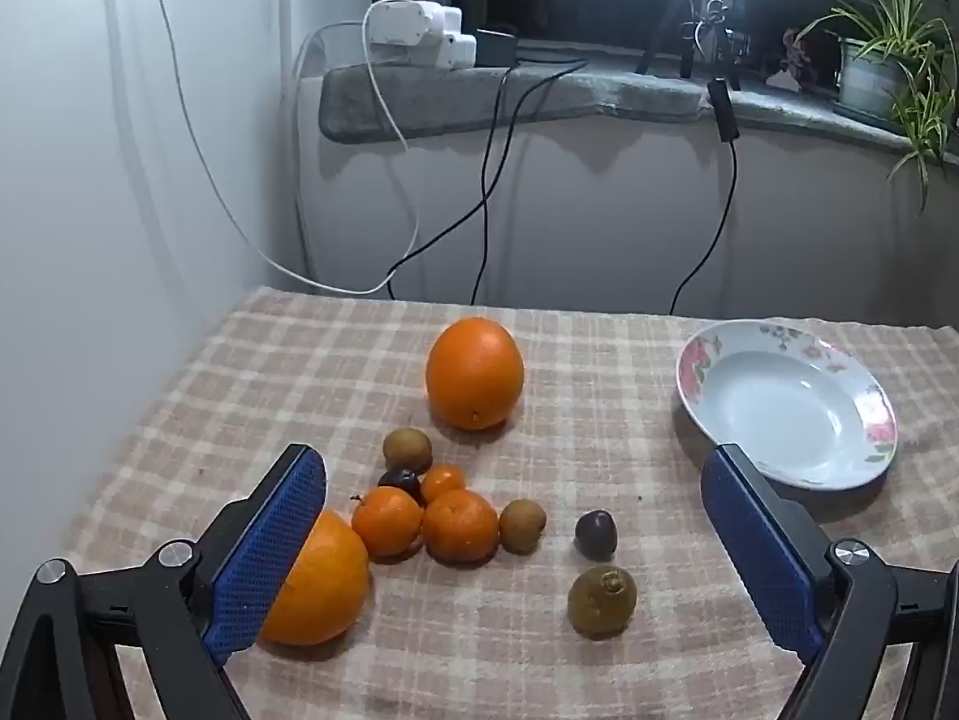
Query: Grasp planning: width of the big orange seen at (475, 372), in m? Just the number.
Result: 0.063
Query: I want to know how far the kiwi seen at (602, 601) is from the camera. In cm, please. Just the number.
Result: 19.5
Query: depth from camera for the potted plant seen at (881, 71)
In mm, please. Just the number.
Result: 477
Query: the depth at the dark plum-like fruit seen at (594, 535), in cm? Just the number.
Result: 23.7
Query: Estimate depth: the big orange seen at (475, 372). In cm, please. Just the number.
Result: 29.9
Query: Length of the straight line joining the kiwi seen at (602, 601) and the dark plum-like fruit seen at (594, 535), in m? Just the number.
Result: 0.045
